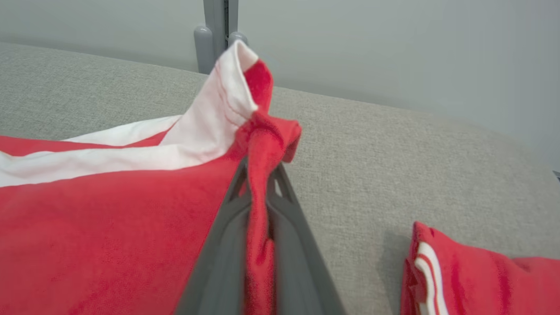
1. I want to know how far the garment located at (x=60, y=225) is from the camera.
133 mm
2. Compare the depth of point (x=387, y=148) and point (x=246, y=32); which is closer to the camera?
Point (x=387, y=148)
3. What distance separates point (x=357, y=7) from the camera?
433 mm
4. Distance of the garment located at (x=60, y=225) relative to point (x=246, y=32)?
457 mm
